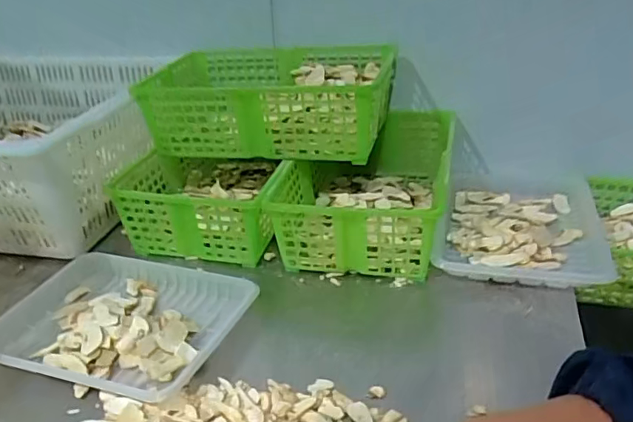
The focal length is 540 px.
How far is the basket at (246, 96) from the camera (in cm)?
80.3
